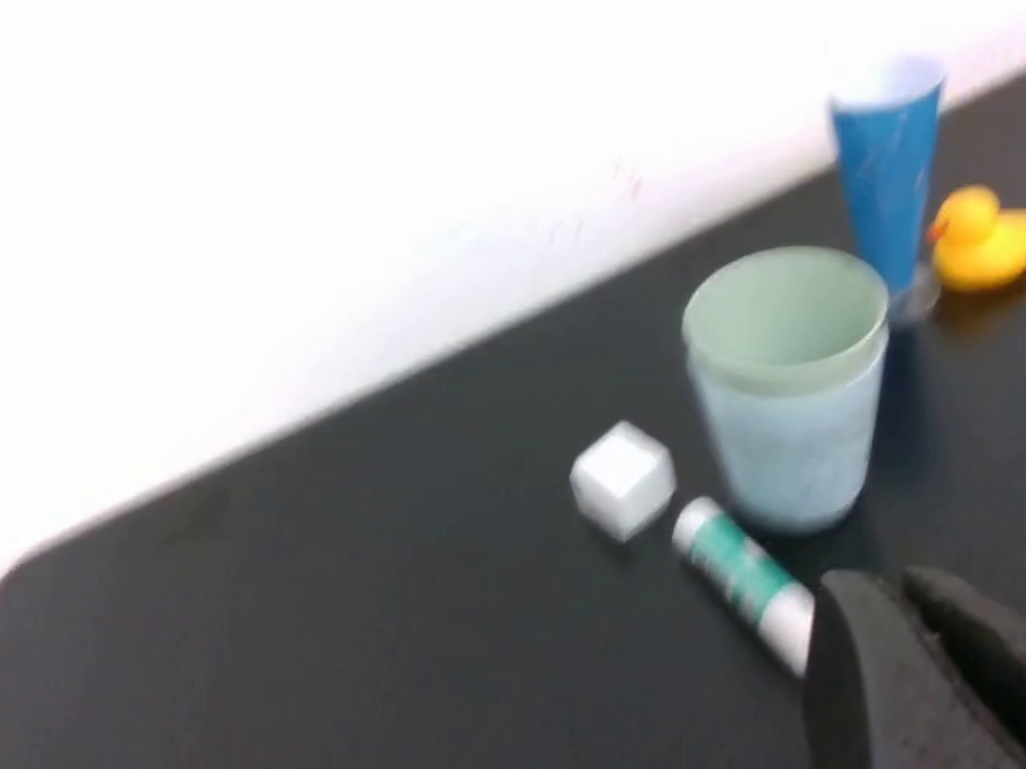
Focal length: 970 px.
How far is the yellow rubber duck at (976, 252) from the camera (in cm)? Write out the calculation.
Physical size ≈ 5.8 cm
Edge pixels: (976, 186), (976, 290)
Apparent size = 290 - 186 = 104 px
Distance = focal length × physical size / apparent size = 970 × 5.8 / 104 = 54.1 cm
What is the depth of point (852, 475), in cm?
43.0
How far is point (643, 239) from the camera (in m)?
0.671
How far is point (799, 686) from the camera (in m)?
0.389
